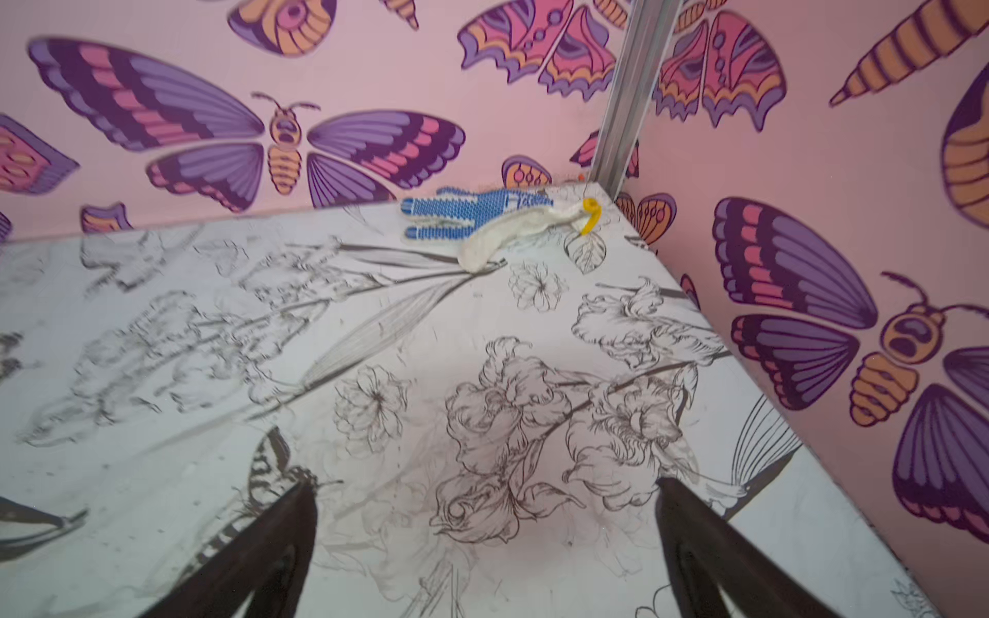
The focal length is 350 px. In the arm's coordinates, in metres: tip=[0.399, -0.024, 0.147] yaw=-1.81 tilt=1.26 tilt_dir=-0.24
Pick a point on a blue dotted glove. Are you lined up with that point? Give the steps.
Blue dotted glove: at (470, 214)
Spot straight below the gripper: (485, 589)
Error right in the image ≈ -0.021 m
Error up in the image ≈ 0.305 m
Image right, in the arm's axes = (cos(yaw), sin(yaw)) = (cos(-1.81), sin(-1.81)) = (-0.237, -0.972)
Image up, in the arm's axes = (-sin(yaw), cos(yaw)) = (0.972, -0.237)
Move = error right × image right + error up × image up = -0.021 × (-0.237, -0.972) + 0.305 × (0.972, -0.237) = (0.301, -0.052) m
Target = tip + move = (0.399, -0.024) + (0.301, -0.052) = (0.700, -0.076) m
Length of the move = √(0.301² + (-0.052)²) = 0.305 m
Lined up (within 0.02 m)? 0.305 ≥ 0.02, so no
